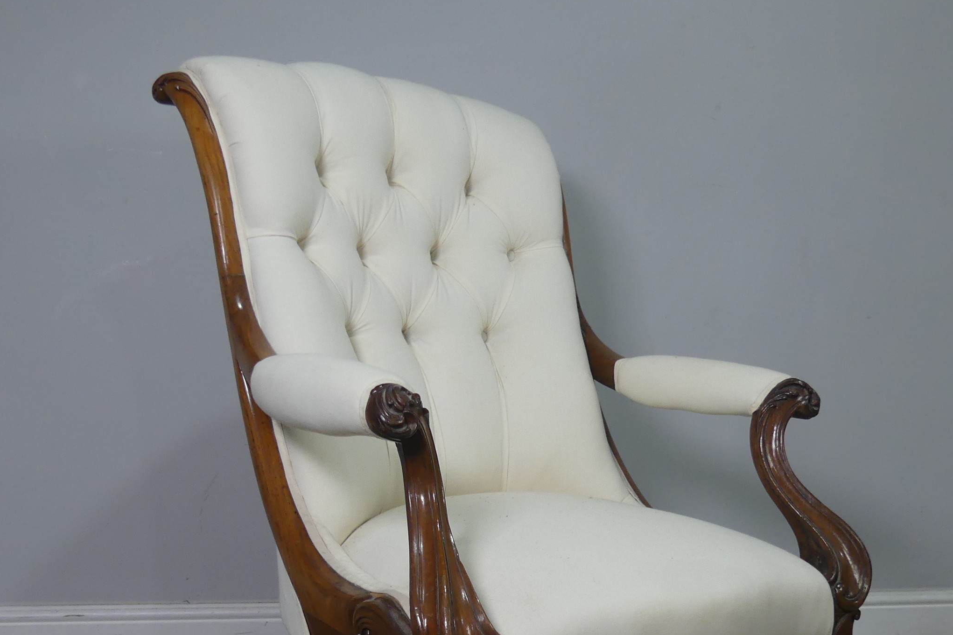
the wooden chair frame distance from viewpoint ... 1.5 metres
greater camera distance (the chair seat cushion, the button-tufted chair back) ... the button-tufted chair back
the point at (x=551, y=431) z distance from camera ... 2.0 metres
